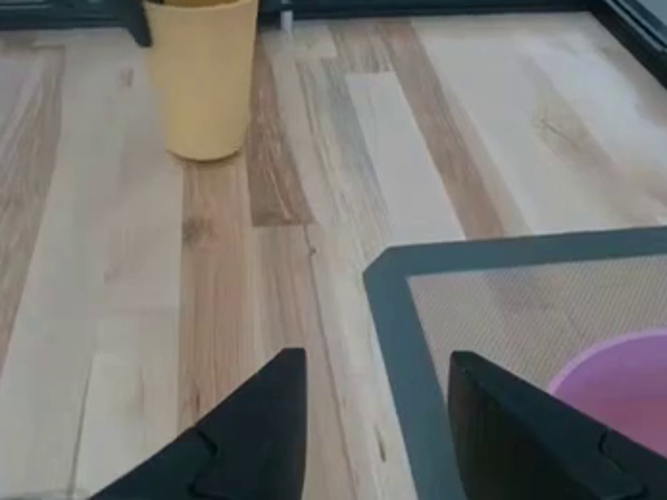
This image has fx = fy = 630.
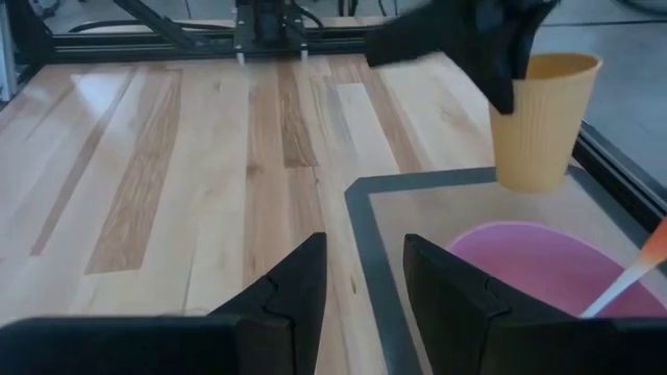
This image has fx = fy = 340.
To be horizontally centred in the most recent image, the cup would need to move left.
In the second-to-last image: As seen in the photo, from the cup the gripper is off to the right.
